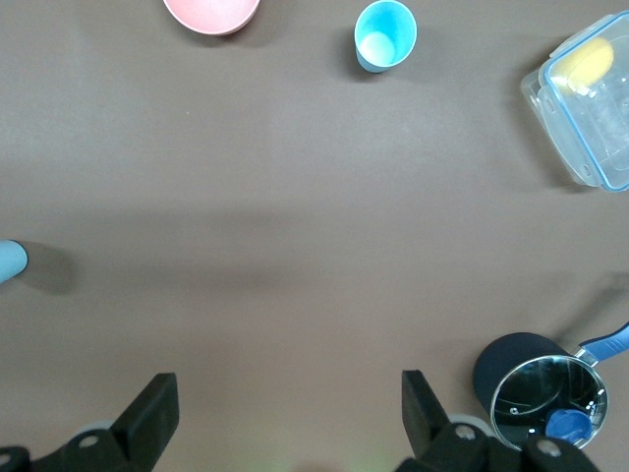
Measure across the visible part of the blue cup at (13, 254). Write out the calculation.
Physical size ≈ 5.3 cm
Endpoints: (13, 241), (13, 275)
Size in pixels = 275 − 241 = 34 px
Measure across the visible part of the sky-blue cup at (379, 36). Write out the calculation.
Physical size ≈ 8.2 cm
Endpoints: (355, 36), (416, 36)
Size in pixels = 416 − 355 = 61 px
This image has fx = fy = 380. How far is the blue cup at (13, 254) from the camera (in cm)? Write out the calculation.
Distance from the camera = focal length × physical size / size in pixels = 380 × 5.3 / 34 = 59.2 cm
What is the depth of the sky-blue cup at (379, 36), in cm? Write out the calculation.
Distance from the camera = focal length × physical size / size in pixels = 380 × 8.2 / 61 = 51.1 cm
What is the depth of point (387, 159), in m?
0.572
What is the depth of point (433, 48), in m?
0.541
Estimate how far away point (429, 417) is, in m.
0.114
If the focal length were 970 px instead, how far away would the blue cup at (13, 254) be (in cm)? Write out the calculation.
Distance from the camera = focal length × physical size / size in pixels = 970 × 5.3 / 34 = 151.2 cm
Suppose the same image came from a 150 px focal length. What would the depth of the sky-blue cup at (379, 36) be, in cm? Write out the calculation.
Distance from the camera = focal length × physical size / size in pixels = 150 × 8.2 / 61 = 20.2 cm
